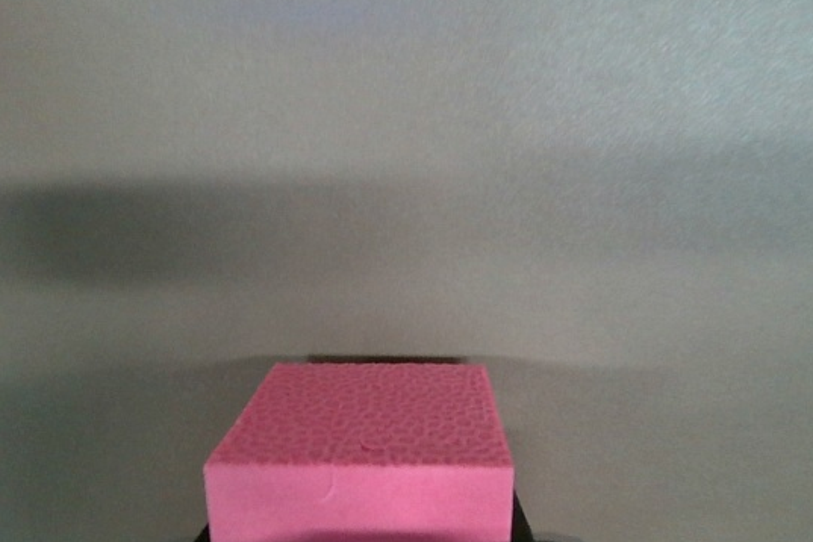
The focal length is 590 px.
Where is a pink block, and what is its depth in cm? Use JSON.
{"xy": [361, 477], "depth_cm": 10.5}
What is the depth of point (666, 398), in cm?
17.6
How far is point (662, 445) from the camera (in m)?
0.180
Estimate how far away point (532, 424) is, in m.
0.179
